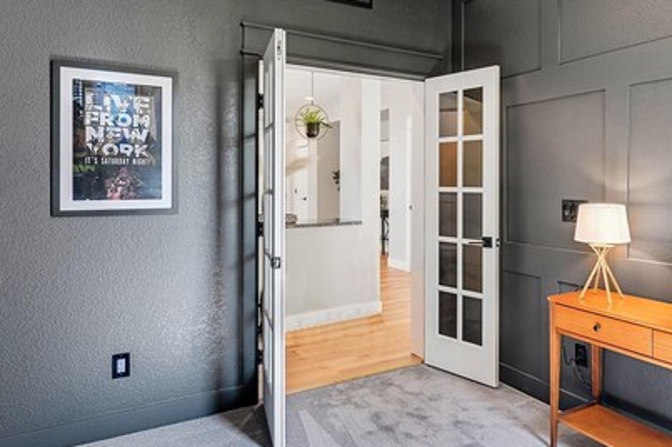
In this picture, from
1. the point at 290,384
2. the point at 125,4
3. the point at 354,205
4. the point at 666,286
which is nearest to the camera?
the point at 666,286

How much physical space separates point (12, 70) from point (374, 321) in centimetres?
337

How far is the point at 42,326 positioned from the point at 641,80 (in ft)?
10.3

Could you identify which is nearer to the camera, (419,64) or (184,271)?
(184,271)

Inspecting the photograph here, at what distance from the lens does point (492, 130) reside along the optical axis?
3.05 meters

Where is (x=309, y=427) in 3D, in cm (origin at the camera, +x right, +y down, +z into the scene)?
(-12, 106, 278)

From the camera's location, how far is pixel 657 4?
2.16 m

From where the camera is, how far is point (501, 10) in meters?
3.08

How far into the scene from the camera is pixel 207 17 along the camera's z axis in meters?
2.83

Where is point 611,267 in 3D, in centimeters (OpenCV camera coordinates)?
(142, 23, 248)

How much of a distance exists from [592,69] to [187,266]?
244 cm

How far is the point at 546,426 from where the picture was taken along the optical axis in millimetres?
2634

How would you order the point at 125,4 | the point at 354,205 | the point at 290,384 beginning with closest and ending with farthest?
1. the point at 125,4
2. the point at 290,384
3. the point at 354,205

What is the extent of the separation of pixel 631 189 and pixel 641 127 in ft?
1.01

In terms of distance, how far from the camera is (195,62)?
2.83 m

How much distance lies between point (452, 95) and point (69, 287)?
2480mm

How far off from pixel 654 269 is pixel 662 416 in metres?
0.69

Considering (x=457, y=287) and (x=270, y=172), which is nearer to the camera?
(x=270, y=172)

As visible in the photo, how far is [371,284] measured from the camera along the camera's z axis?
16.5 feet

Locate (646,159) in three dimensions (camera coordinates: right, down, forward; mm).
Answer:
(1512, -311, 2274)

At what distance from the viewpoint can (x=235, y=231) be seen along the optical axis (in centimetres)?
299

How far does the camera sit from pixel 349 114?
19.0 feet

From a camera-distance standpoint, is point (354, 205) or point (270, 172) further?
point (354, 205)
